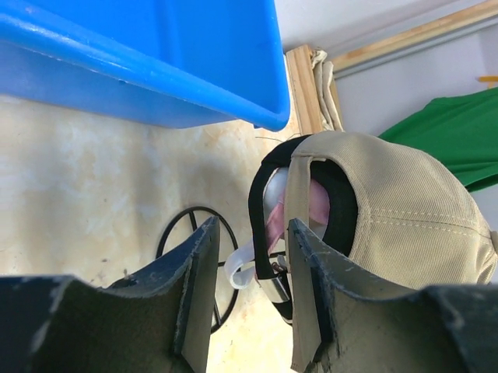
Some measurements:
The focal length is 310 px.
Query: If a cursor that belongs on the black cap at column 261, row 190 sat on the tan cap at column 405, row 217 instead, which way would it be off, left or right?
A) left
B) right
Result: B
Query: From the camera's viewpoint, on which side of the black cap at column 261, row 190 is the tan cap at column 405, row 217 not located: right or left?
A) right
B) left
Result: B
